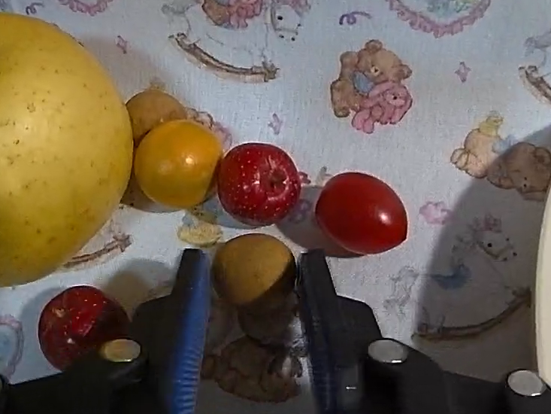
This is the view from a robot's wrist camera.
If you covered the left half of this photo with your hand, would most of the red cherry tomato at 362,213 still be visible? yes
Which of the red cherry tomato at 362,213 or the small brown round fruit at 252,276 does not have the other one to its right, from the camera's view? the red cherry tomato
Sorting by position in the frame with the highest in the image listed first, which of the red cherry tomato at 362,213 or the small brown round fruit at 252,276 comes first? the red cherry tomato
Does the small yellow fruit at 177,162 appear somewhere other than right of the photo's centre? yes
